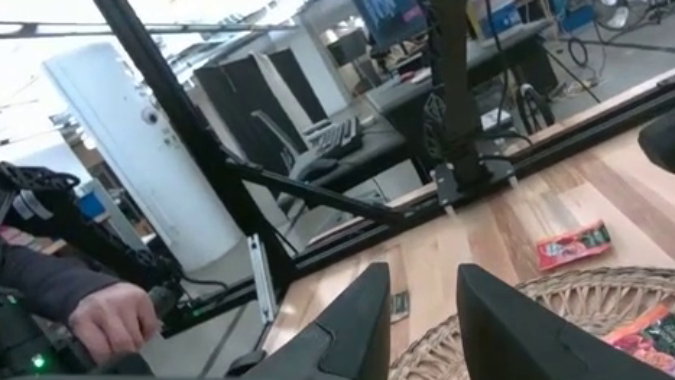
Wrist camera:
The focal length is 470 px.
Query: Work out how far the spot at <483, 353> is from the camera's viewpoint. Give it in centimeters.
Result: 8.3 centimeters or so.
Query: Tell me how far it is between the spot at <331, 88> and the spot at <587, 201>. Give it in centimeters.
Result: About 416.1 centimeters apart.
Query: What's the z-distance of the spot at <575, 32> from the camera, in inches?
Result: The spot at <575, 32> sits about 170.9 inches away.
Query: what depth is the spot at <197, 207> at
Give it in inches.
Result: About 169.8 inches from the camera.
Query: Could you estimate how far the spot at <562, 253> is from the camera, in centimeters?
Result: Approximately 47.9 centimeters.
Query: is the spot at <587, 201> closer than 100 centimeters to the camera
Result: Yes
